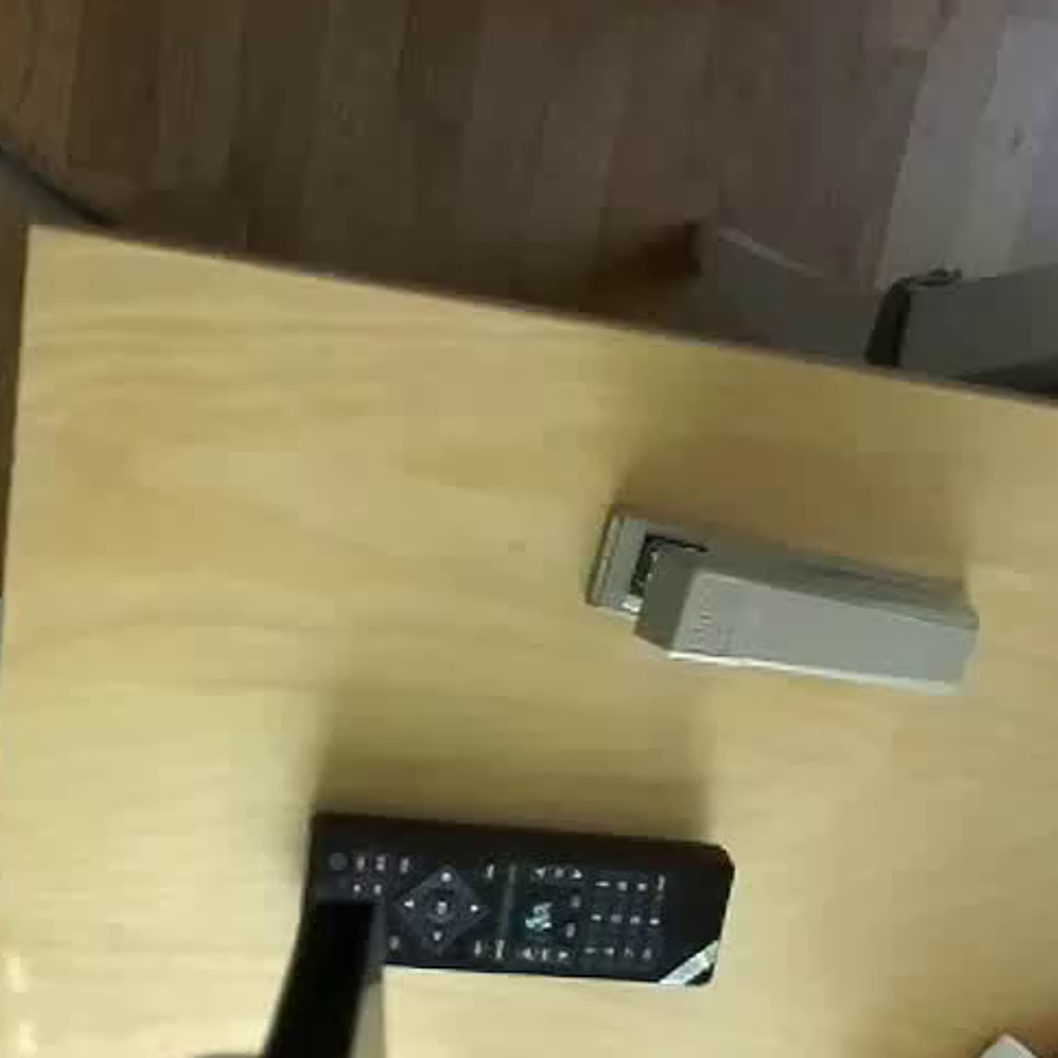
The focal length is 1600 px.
Question: Looking at the remote, how wide is it?
Answer: Somewhere near 56 mm.

Question: Give me the longest visible dimension of the remote.
Answer: Around 155 mm, longest side.

